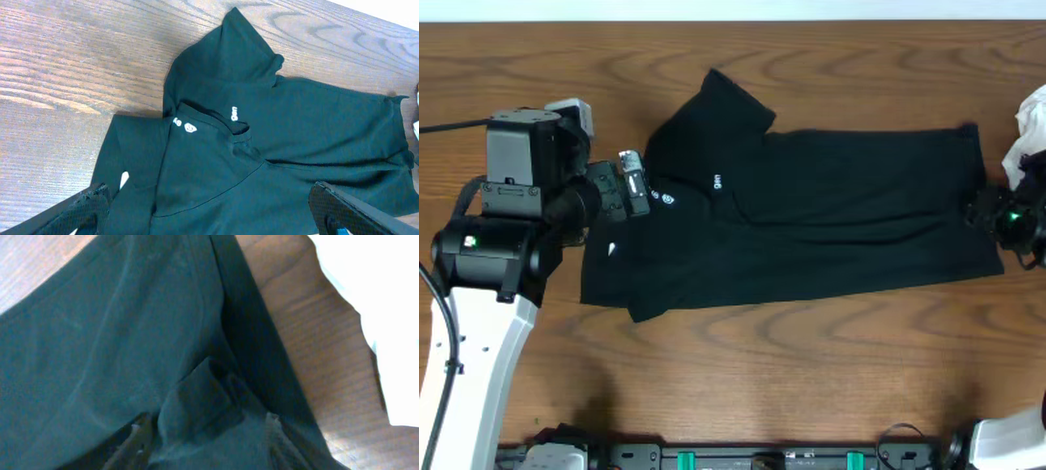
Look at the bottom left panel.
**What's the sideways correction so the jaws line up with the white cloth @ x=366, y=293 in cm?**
right: 7.4 centimeters

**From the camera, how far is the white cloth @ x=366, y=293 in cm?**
roughly 9.8 centimeters

